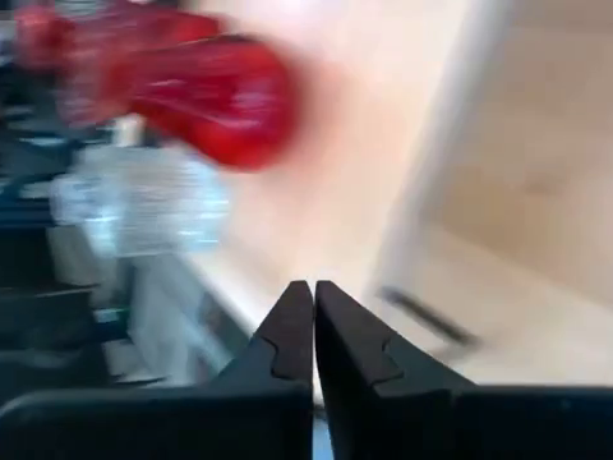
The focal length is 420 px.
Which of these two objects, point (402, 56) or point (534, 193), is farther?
point (534, 193)

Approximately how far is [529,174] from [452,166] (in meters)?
0.054

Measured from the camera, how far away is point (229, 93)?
18.6cm

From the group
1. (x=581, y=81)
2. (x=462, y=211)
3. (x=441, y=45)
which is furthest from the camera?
(x=462, y=211)

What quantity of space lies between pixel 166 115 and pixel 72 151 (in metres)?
0.150

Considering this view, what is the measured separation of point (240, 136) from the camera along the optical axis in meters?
0.189

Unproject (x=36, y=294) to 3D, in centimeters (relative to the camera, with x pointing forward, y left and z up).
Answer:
(254.9, 175.2, -41.8)

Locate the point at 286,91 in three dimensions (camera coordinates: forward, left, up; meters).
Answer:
(0.194, 0.010, 0.065)

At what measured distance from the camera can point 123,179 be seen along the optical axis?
0.231 m

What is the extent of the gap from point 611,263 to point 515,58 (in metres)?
0.143

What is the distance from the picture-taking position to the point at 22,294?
2530 millimetres

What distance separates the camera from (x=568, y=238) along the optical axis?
10.37 inches

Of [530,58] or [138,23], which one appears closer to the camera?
[138,23]

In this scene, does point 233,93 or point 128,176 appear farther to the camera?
point 128,176

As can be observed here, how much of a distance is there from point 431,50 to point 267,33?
10.9 centimetres

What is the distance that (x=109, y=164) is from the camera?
23.4 centimetres

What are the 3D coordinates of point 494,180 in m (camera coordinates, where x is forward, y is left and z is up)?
(0.295, -0.130, 0.034)

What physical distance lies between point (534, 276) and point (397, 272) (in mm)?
107

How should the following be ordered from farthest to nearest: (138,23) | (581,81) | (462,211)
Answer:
(462,211)
(581,81)
(138,23)

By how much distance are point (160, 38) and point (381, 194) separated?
0.147 meters

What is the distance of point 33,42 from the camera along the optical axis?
0.651 ft

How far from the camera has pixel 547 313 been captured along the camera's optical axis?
27.4cm

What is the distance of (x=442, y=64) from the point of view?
0.532 ft
